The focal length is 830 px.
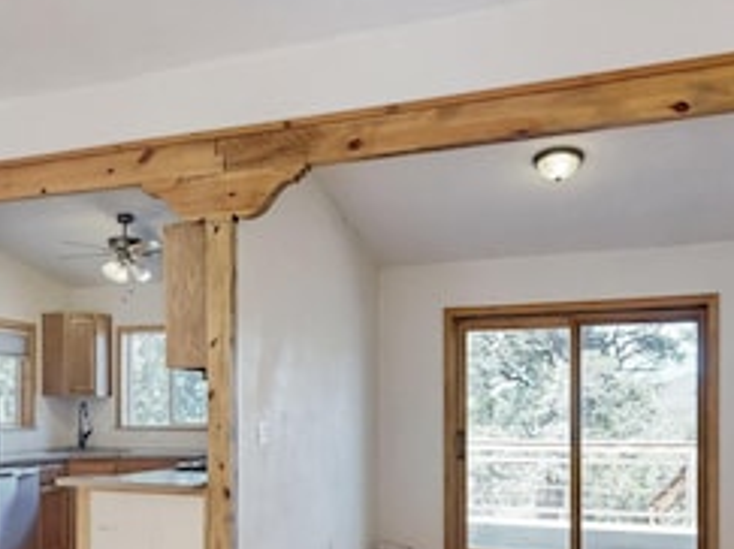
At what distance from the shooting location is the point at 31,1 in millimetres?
3548

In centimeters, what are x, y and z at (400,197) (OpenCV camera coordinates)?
(17, -46, 555)

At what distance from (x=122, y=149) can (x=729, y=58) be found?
263cm

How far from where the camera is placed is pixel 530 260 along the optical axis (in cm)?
643

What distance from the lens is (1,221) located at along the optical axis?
5968 mm

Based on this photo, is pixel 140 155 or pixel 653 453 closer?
pixel 140 155

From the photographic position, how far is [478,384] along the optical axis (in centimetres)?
652

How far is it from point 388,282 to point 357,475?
161 cm

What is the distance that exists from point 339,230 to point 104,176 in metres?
1.87

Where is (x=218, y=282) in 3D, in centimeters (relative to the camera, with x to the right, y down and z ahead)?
(-72, 5, 392)

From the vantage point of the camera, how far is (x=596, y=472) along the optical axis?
6.20m

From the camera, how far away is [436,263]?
6.56 metres

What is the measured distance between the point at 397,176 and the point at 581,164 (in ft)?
3.42

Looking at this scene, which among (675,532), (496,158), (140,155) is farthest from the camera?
(675,532)

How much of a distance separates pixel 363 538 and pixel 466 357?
5.34ft

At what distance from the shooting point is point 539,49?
11.9 feet

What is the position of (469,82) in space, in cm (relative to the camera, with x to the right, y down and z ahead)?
(39, -76, 370)

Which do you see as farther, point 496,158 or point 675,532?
point 675,532

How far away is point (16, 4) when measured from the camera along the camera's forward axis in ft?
11.7

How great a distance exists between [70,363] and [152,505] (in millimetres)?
3581

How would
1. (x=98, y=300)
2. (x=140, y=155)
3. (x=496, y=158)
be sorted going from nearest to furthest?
(x=140, y=155), (x=496, y=158), (x=98, y=300)

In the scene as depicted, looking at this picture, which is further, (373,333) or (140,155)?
(373,333)

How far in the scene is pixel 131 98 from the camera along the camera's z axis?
13.6ft
